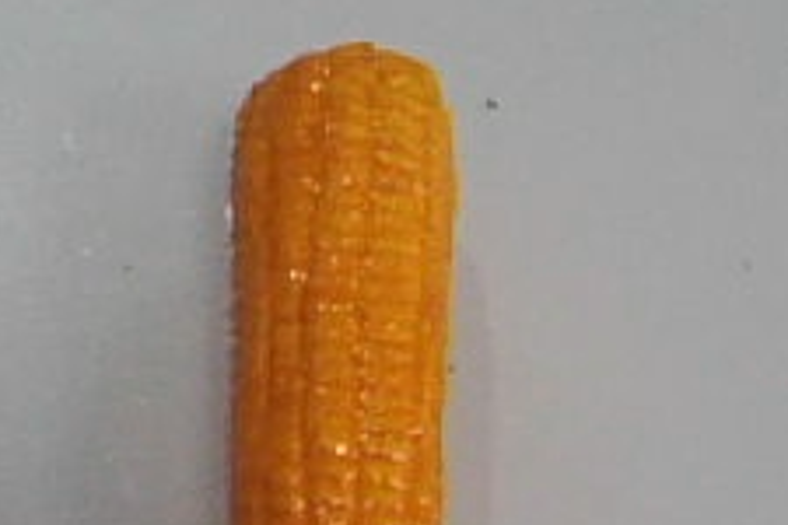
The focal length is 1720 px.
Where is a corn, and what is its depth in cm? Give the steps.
Pixel: (341, 442)
Opposite edges: (233, 395), (450, 398)
Size in pixels = sqrt((450 - 233)**2 + (398 - 395)**2) = 217 px
Real size ~ 3.9 cm
Depth = focal length * real size / size in pixels = 1720 * 3.9 / 217 = 30.9 cm
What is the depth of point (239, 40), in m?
0.380
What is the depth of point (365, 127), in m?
0.318
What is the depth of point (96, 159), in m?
0.369
